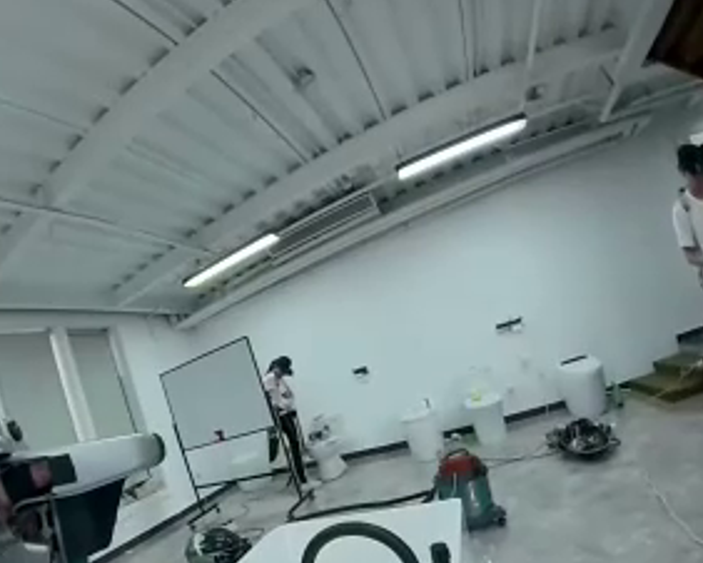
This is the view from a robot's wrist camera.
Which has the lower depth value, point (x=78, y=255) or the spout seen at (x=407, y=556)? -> The spout seen at (x=407, y=556)
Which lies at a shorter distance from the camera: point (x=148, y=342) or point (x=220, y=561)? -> Point (x=220, y=561)
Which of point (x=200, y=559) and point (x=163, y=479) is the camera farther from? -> Point (x=163, y=479)
